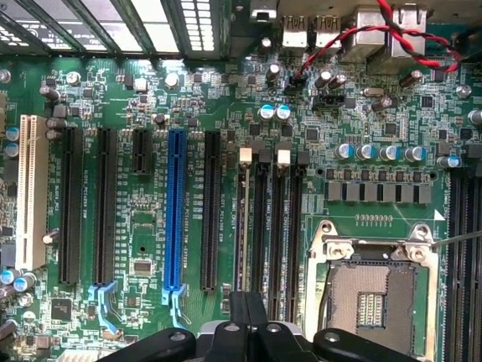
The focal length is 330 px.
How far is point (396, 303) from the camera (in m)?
0.191
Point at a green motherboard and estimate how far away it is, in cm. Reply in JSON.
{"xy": [374, 197], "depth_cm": 18.7}
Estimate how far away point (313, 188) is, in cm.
19.3
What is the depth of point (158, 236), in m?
0.195
